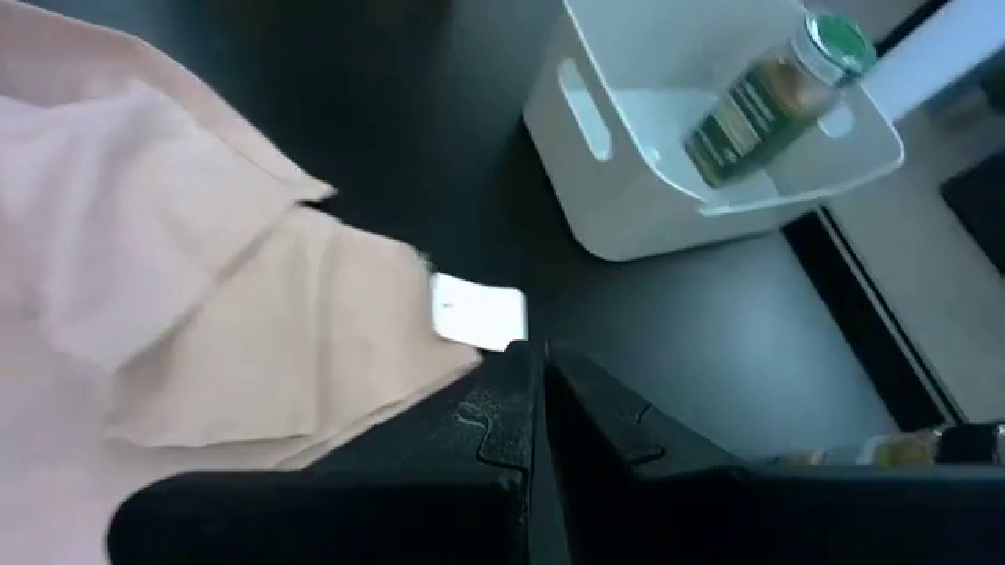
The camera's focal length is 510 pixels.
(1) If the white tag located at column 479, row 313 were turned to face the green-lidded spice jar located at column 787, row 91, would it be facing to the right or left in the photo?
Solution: right
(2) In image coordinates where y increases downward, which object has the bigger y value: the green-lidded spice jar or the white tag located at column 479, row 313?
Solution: the white tag
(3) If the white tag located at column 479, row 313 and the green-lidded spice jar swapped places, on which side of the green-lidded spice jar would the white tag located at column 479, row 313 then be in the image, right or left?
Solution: right
